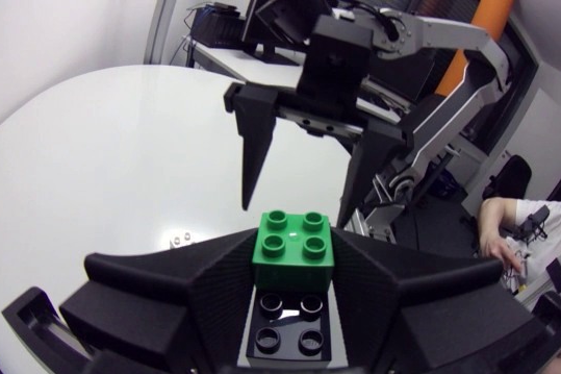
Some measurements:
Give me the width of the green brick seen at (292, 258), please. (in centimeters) 3.1 centimeters.
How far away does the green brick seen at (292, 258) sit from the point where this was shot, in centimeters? 8.5 centimeters.
